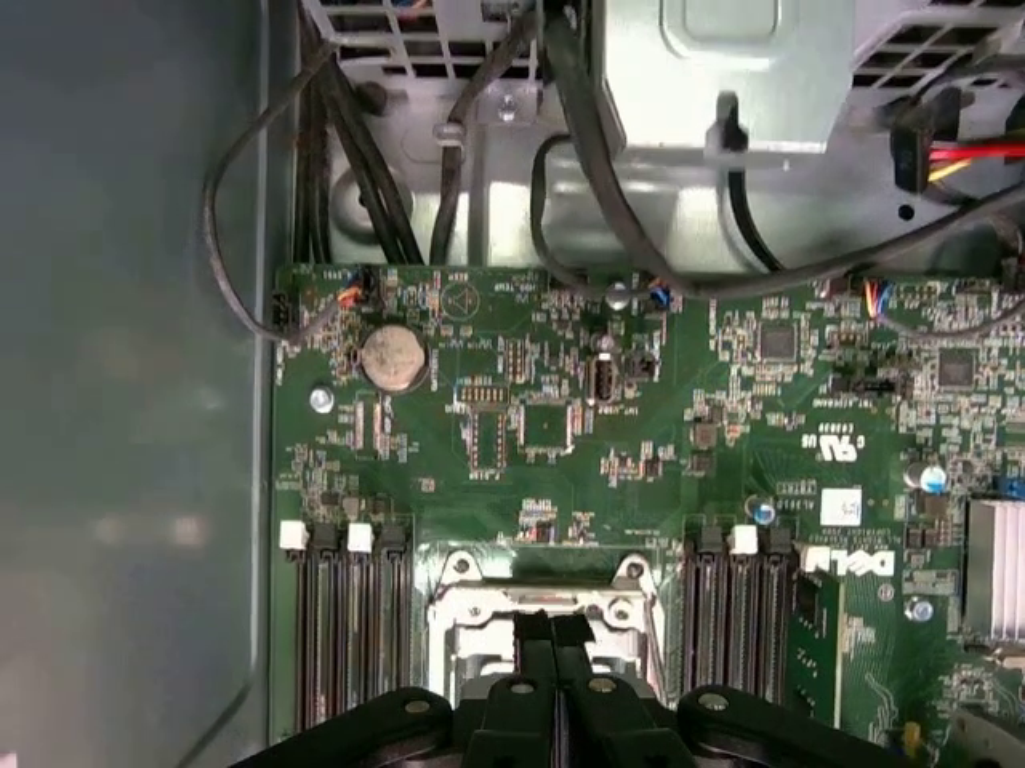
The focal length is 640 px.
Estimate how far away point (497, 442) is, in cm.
20.5
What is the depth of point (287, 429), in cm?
20.5
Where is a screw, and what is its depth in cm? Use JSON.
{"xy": [713, 703], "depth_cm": 10.4}
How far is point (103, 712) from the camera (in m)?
0.13
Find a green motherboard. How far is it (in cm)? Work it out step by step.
Position in the image: (785, 456)
Opposite edges: (274, 502), (967, 524)
Apparent size = √((967 - 274)² + (524 - 502)²) = 693 px
Physical size ≈ 22.5 cm
Depth = focal length · physical size / apparent size = 640 · 22.5 / 693 = 20.8 cm
